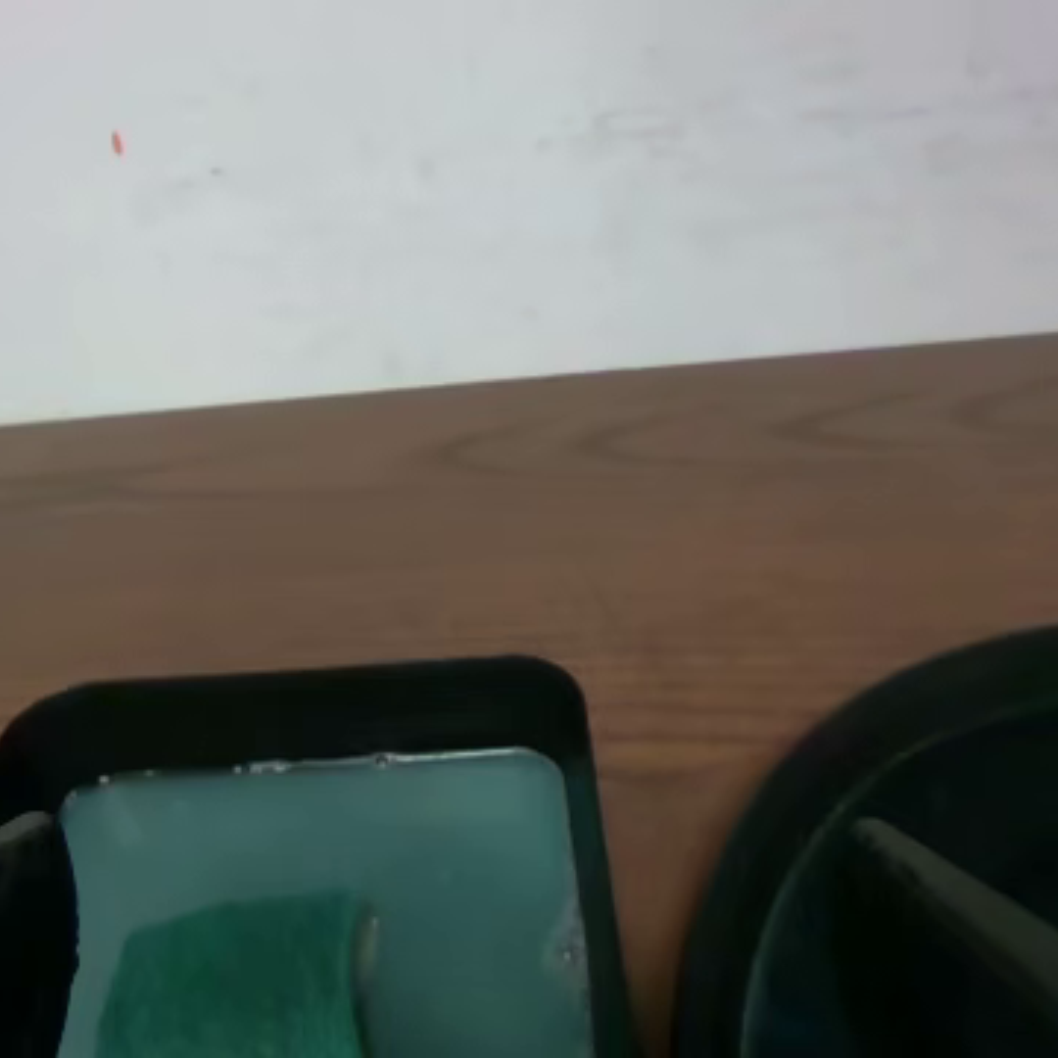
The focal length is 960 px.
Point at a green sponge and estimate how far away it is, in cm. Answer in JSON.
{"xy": [230, 985], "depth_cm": 23.6}
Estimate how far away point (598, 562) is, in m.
0.429
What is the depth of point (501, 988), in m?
0.253
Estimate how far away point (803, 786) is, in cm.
28.7
